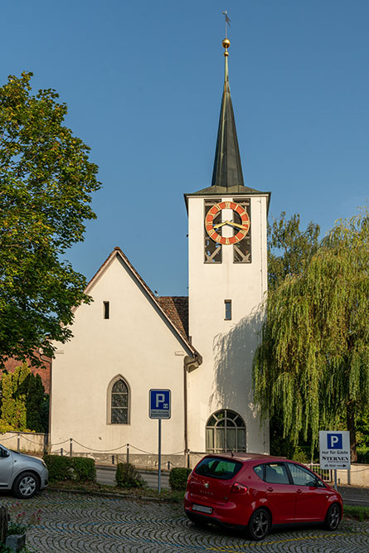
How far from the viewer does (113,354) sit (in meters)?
25.1

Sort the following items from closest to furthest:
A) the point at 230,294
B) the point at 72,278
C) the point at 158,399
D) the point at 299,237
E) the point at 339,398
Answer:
the point at 158,399 → the point at 72,278 → the point at 339,398 → the point at 230,294 → the point at 299,237

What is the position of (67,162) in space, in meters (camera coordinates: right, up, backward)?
(-3.51, 3.41, -17.89)

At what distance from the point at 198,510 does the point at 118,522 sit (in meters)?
1.73

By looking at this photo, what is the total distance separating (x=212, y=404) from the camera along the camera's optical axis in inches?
1014

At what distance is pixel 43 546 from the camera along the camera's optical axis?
9.11 meters

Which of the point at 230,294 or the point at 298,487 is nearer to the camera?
the point at 298,487

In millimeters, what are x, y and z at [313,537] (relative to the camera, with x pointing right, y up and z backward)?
(2344, -4764, -10859)

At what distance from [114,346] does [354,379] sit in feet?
32.5

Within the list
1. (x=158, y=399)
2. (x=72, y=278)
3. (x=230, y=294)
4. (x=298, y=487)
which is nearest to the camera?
(x=298, y=487)

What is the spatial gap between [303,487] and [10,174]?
11.2m

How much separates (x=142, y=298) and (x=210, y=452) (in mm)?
7072

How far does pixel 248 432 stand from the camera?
25.2 metres

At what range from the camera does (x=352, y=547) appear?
10.2 m

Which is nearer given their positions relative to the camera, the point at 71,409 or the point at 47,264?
the point at 47,264

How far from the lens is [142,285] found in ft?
82.5

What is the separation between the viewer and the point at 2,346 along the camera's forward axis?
16.2 meters

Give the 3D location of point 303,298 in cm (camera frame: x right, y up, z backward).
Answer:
(458, -86, -2284)

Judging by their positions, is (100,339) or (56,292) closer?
(56,292)

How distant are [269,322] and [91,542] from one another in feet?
50.8

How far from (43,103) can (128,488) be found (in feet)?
36.9

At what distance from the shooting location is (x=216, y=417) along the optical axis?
84.4ft

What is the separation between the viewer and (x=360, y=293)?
73.1 feet
